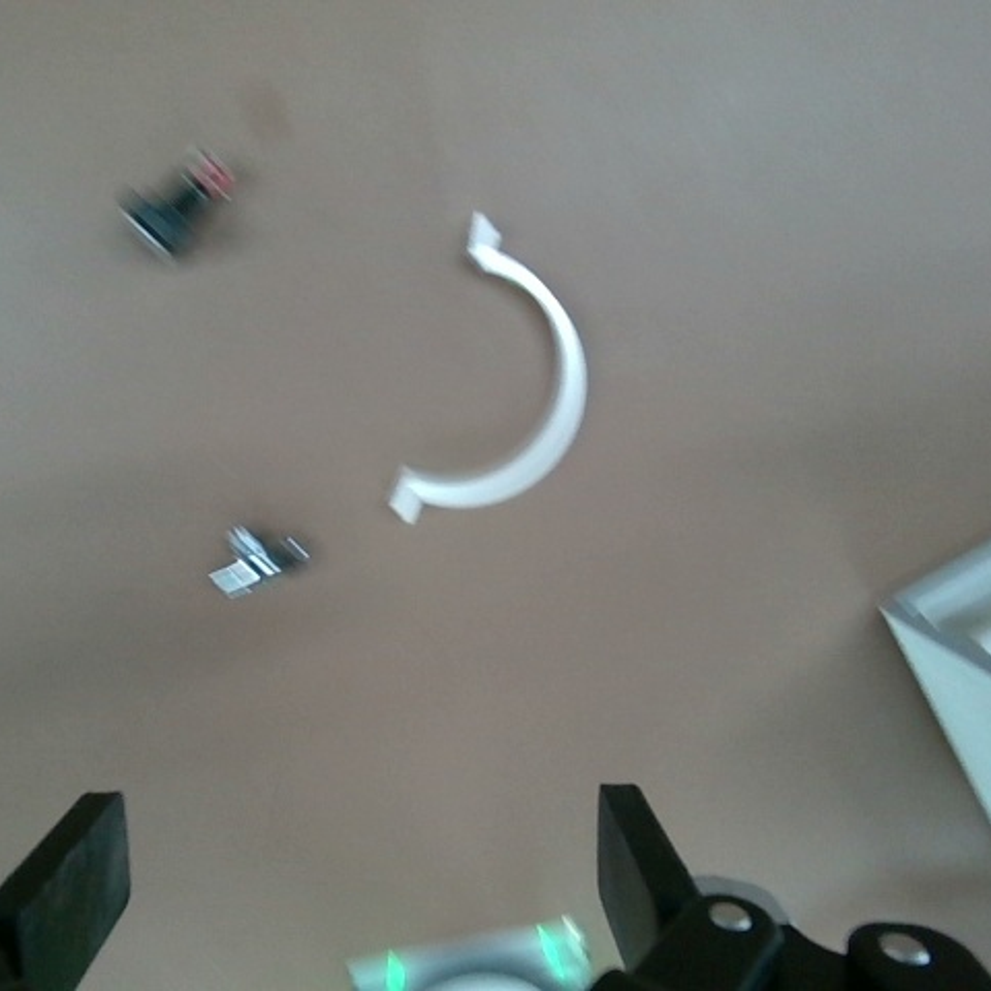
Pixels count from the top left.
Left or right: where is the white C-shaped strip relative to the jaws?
Right

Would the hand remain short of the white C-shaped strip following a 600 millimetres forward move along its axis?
No

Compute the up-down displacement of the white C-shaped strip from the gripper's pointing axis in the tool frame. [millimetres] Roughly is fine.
Up: 64 millimetres

